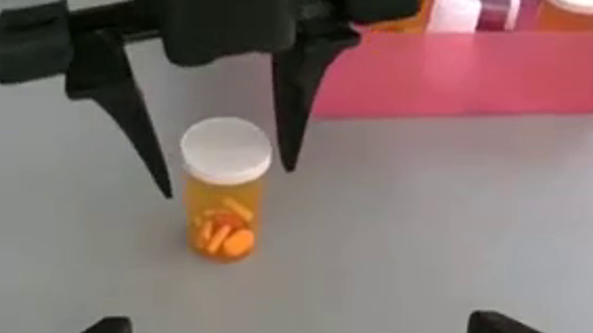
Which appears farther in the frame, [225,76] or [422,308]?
[225,76]

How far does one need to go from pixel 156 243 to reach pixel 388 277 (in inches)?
5.30

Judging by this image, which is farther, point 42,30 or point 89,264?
point 89,264

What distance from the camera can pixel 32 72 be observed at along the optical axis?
0.922ft

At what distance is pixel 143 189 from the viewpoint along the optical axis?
42.8 cm

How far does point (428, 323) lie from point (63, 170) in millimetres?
246

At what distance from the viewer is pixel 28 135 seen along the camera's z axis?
462mm

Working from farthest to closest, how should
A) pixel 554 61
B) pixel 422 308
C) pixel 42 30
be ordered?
1. pixel 554 61
2. pixel 422 308
3. pixel 42 30

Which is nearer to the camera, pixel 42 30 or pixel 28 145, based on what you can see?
pixel 42 30

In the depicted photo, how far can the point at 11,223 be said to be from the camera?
0.398 metres

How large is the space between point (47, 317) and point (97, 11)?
16.1cm

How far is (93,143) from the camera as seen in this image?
0.458 meters

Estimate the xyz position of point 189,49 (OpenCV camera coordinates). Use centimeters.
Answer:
(-3.9, -4.1, 24.8)

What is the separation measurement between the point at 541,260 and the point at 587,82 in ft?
0.533

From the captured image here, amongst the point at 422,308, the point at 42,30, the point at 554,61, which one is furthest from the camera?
the point at 554,61

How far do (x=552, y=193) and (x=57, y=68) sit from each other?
0.316 meters

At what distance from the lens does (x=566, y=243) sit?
1.358 feet

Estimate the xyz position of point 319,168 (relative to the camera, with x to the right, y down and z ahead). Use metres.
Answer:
(0.014, 0.002, 0.454)

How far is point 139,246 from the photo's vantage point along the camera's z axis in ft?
1.280

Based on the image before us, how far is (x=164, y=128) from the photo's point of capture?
18.73 inches

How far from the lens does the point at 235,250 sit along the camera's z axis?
1.249 ft

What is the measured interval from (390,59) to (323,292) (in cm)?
17.3

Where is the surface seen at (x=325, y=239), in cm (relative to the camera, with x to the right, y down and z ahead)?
(1.7, 4.4, 40.4)
